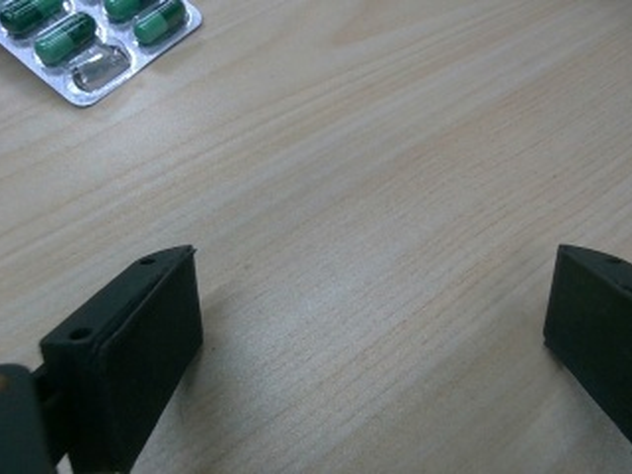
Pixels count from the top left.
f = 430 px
### What's the spatial distance between the spot at pixel (x=399, y=297) and the spot at pixel (x=208, y=409), in millimetres?
approximately 52 mm

### How far away does the spot at pixel (x=482, y=449) sit from the point where this was shot, in millimetres?
approximately 90 mm

### What distance separates the spot at pixel (x=285, y=451) from the spot at pixel (x=482, y=449), in millimetres?
approximately 43 mm

### Could you estimate how far the spot at pixel (x=285, y=451) is from the camera, in millimetres?
approximately 92 mm

### The spot at pixel (x=399, y=297) — depth, in millimetres?
approximately 108 mm

### depth of the spot at pixel (x=208, y=409)
[millimetres]
approximately 97 mm

